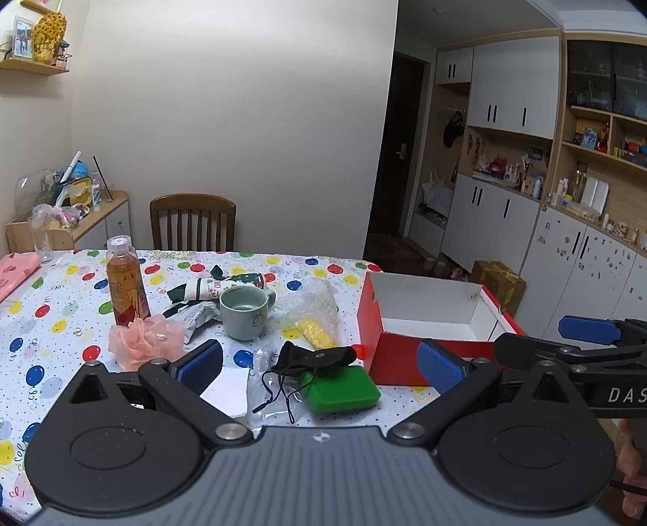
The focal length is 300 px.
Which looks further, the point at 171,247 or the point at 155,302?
the point at 171,247

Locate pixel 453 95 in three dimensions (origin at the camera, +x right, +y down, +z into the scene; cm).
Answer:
(148.3, -193.6, 273.1)

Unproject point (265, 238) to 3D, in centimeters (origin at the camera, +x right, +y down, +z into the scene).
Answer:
(-28.7, -16.5, 155.9)

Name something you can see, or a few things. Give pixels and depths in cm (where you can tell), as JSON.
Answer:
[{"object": "green sponge", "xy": [342, 391], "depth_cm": 39.7}, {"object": "black mask", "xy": [313, 358], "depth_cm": 42.6}, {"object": "pink mesh puff", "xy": [144, 340]}, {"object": "rigid box", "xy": [429, 324], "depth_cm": 64.7}]

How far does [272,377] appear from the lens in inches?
17.28

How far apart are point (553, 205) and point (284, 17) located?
1.988 metres

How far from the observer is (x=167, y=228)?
138.3cm

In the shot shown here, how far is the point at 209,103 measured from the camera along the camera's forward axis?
1.195 metres

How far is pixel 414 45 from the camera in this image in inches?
96.11

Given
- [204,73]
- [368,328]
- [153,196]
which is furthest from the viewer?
[153,196]

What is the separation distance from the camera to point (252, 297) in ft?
1.862

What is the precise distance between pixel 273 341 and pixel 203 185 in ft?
3.586

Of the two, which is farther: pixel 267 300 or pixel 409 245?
pixel 409 245

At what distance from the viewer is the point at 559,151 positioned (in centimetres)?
146.3

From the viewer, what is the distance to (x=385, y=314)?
0.648m

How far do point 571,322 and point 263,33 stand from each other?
61.17 inches

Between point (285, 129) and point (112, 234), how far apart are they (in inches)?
36.89

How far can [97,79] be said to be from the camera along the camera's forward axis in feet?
3.125
